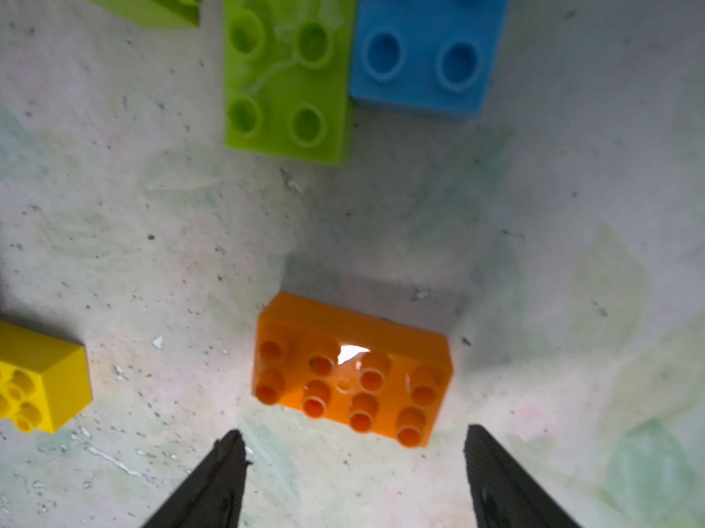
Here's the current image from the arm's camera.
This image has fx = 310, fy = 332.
<question>need the TCP aimed at the single orange brick at (351, 384), camera frame up or down?</question>
<answer>up</answer>
<question>I'd like the distance from the camera to the single orange brick at (351, 384). Measure in inches.</question>
<answer>4.0 inches</answer>
